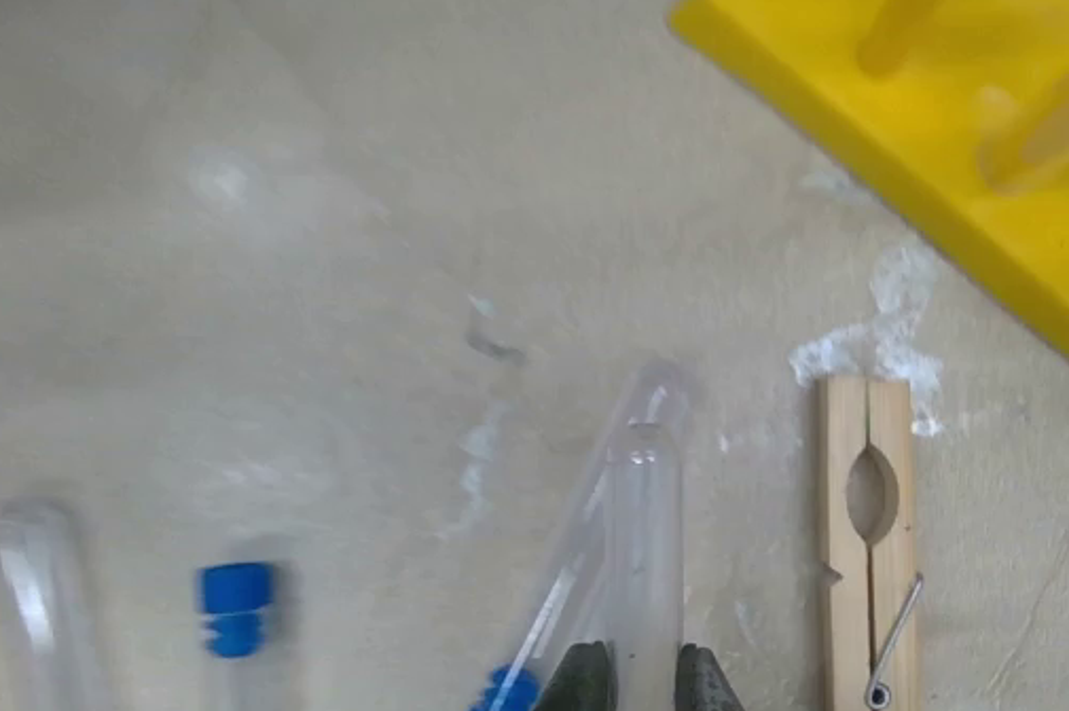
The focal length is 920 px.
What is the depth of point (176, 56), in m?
0.184
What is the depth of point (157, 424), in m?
0.183
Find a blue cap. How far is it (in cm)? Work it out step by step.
Position in the image: (231, 582)
Edges: (236, 563), (236, 657)
Apparent size = 657 - 563 = 94 px
Real size: about 1.8 cm
Depth = focal length * real size / apparent size = 920 * 1.8 / 94 = 17.6 cm
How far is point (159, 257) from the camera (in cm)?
18.4
